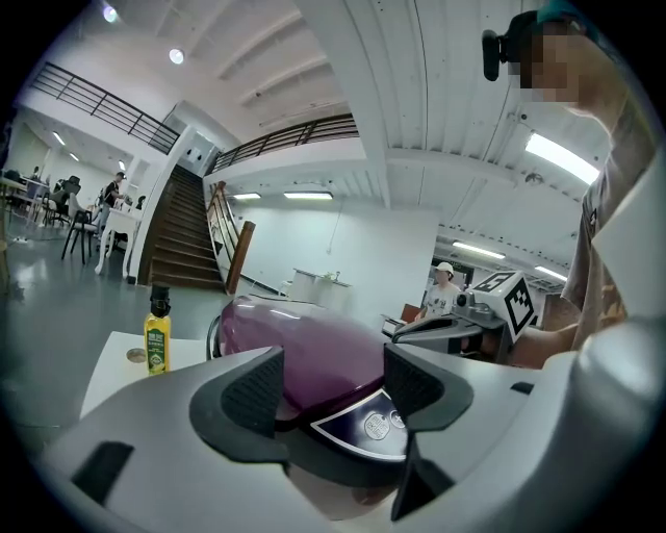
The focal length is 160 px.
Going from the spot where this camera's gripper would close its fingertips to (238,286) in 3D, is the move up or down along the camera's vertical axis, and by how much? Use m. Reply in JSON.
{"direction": "down", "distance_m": 0.319}

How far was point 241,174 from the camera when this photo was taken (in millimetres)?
2952

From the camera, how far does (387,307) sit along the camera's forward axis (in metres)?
2.680

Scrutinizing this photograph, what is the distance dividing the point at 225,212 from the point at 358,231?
3.080 meters

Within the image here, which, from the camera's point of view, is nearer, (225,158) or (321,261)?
(321,261)

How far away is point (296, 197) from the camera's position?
3172 mm

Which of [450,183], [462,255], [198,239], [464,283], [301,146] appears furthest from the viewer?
[464,283]

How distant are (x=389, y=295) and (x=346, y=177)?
229.5 centimetres

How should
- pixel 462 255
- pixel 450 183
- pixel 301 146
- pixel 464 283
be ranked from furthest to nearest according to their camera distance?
pixel 464 283 → pixel 462 255 → pixel 301 146 → pixel 450 183

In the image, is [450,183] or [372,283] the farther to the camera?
[372,283]

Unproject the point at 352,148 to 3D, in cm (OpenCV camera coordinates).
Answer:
(27.4, -169.7, 188.1)

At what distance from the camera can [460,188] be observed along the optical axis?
1.834m

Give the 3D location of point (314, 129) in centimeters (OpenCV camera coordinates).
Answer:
(-35.6, -278.9, 252.3)

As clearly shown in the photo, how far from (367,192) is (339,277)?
180.9 cm

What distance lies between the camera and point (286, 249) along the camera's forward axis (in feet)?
12.128

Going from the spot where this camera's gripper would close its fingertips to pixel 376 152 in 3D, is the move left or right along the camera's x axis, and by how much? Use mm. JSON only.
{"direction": "right", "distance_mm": 512}

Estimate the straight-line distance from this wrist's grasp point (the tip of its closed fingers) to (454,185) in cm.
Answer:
281.7

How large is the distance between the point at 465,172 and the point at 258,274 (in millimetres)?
4556

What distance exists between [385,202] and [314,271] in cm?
197.2

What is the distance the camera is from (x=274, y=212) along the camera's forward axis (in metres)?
4.057

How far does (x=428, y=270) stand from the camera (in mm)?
2514

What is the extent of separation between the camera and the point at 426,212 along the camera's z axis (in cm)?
263.6

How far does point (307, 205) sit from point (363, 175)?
1669mm

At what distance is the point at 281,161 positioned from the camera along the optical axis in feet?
7.965

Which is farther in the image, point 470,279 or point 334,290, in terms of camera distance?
point 470,279

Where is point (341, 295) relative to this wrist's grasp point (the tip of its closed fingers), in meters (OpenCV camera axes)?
(0.145, 0.381, 2.506)

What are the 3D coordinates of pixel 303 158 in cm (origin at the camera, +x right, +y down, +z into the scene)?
(-47.4, -178.9, 221.9)
